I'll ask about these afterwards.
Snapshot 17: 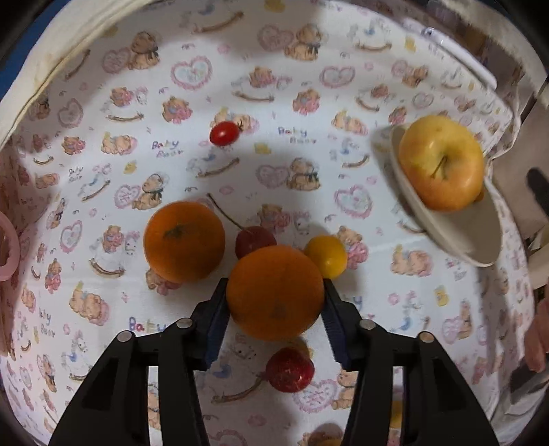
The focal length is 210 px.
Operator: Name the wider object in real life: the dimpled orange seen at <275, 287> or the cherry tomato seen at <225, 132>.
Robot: The dimpled orange.
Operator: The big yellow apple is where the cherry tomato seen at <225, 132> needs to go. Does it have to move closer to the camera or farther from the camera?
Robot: Closer.
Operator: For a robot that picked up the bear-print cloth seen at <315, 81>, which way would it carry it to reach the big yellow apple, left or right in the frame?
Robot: Right.
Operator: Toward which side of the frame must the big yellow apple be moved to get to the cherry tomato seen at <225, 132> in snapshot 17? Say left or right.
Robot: Left.
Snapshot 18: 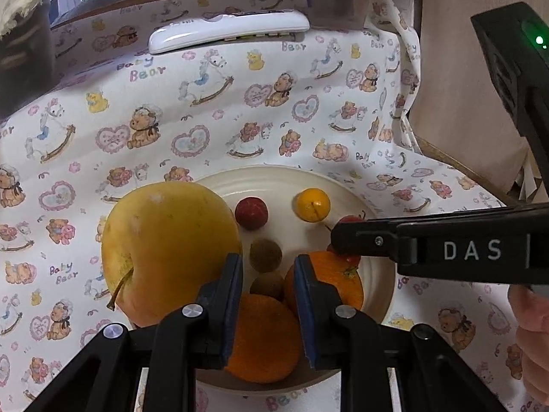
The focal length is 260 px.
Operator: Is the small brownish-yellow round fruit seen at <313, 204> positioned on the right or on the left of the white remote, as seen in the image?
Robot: Right.
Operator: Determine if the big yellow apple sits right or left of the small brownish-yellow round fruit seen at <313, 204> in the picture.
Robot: Left.
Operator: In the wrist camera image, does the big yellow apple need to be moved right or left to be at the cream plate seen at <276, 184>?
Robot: Right.
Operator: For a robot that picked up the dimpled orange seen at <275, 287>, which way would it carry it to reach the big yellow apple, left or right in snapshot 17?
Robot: Right.
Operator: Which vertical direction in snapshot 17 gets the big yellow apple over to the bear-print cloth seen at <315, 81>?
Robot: Up.
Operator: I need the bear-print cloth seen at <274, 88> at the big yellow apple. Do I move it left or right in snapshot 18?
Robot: Left.
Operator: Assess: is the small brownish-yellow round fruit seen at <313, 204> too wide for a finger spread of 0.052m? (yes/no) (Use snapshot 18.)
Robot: No.
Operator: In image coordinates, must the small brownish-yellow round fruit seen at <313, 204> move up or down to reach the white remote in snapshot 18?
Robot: Up.
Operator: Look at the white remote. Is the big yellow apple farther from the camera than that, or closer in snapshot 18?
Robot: Closer.
